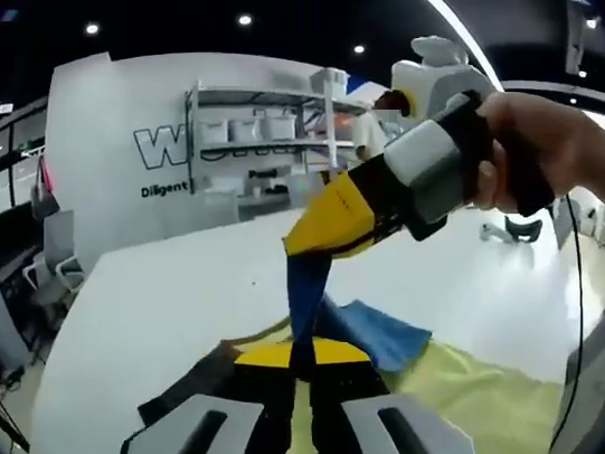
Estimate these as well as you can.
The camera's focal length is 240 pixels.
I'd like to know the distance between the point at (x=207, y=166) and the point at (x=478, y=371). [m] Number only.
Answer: 2.75
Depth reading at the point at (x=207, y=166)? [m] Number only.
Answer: 2.46
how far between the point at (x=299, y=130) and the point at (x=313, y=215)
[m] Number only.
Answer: 3.24
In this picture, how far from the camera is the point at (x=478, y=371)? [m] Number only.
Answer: 0.19
